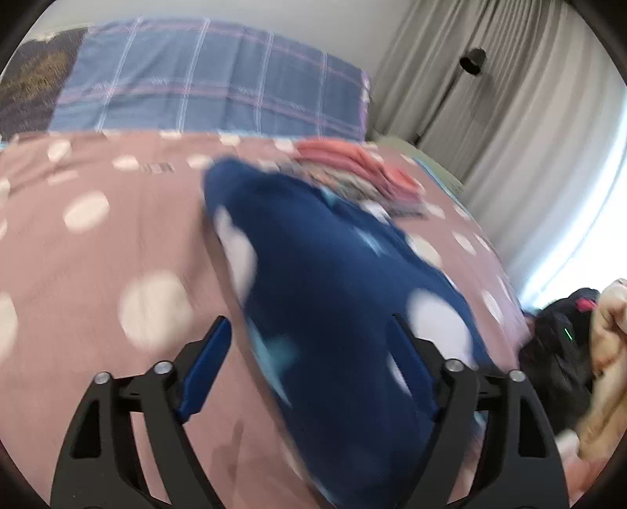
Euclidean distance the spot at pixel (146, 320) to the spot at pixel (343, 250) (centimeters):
16.3
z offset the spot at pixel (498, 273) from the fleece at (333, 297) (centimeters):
36.4
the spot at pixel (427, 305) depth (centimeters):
15.8
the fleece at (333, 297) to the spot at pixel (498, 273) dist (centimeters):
61.1
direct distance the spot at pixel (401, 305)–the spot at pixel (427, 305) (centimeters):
2.8
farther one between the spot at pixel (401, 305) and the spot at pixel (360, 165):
spot at pixel (360, 165)
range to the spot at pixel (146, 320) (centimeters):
15.7
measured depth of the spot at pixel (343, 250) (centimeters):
15.9
